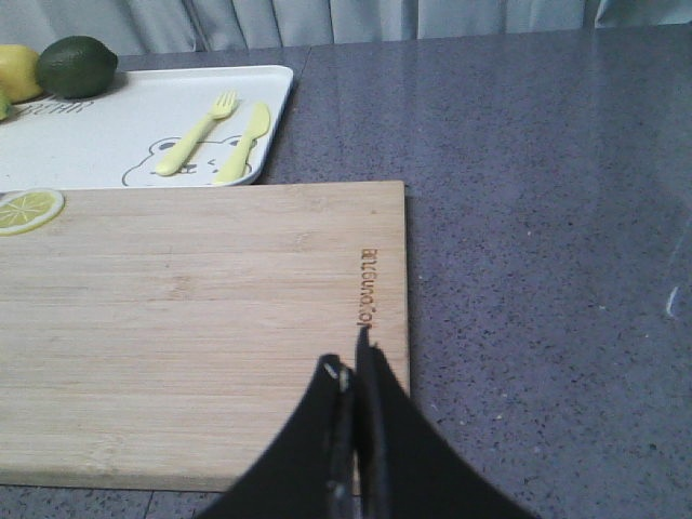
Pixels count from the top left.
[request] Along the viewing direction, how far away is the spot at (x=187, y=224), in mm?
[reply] 390
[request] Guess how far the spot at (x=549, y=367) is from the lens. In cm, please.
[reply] 28.9
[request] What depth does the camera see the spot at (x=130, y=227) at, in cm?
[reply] 39.2
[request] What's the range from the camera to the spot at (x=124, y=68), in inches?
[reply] 28.3
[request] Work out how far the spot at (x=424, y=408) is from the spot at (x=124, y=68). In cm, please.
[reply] 64.3
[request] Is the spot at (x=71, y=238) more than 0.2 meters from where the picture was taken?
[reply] yes
